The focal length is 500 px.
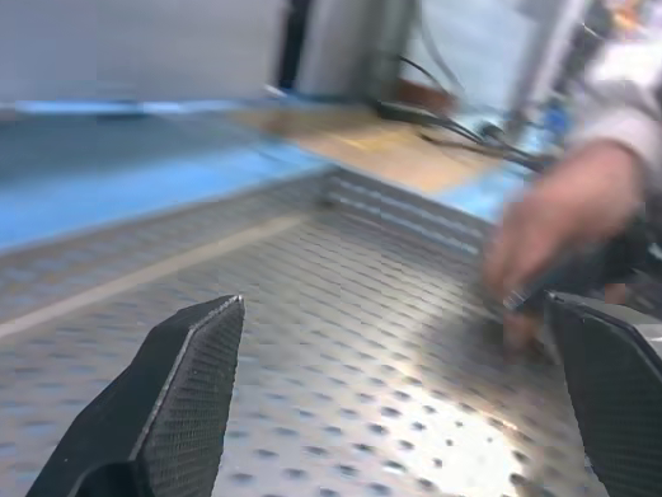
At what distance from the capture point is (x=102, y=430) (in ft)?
0.204

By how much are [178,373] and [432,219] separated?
373 mm

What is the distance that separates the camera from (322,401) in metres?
0.227

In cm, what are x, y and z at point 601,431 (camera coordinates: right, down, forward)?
(4.5, 3.1, 8.0)

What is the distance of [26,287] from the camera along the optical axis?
0.786 ft

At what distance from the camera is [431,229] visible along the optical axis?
427 millimetres

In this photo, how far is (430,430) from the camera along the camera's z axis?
0.221 m

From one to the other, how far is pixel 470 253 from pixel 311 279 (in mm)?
154

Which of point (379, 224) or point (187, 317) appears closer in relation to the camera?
point (187, 317)

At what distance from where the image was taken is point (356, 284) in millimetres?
337

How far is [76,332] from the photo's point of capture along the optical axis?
0.238m

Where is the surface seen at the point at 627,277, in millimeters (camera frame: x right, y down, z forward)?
(136, 13, 222)

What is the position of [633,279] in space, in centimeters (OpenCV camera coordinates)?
(13.8, 1.4, 22.0)

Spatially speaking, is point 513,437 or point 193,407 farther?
point 513,437

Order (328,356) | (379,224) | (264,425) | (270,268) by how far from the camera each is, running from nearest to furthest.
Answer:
(264,425)
(328,356)
(270,268)
(379,224)

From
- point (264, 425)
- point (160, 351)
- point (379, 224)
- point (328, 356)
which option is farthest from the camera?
point (379, 224)

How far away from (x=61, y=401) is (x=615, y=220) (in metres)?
0.266

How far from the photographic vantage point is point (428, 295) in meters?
0.341

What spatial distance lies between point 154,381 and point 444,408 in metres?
0.195

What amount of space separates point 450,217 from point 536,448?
0.231 m

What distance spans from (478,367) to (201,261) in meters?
0.184

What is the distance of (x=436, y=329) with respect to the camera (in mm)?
302
